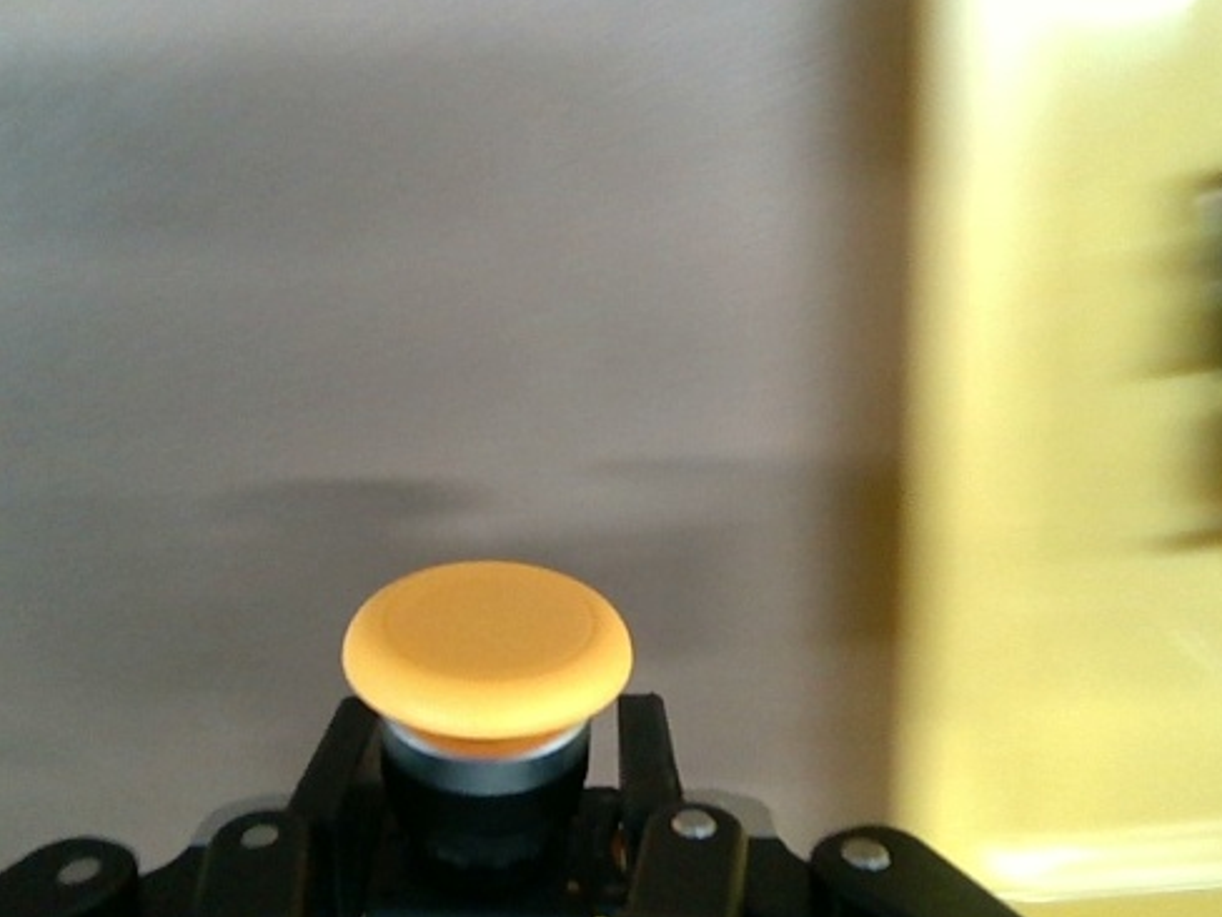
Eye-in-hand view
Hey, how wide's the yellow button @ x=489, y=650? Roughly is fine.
Maybe 4 centimeters.
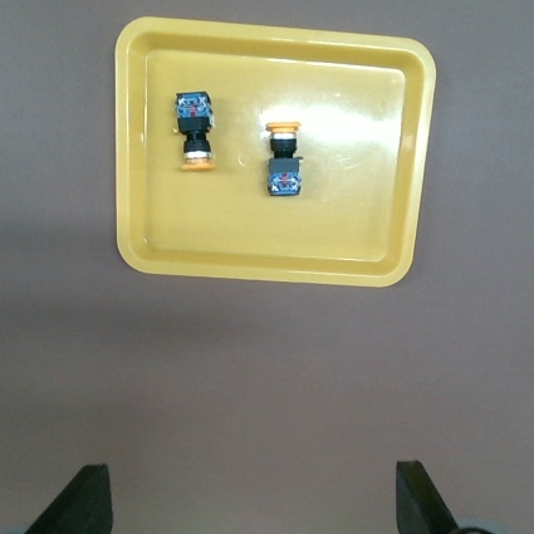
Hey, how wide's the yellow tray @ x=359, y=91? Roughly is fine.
Maybe 33 centimeters.
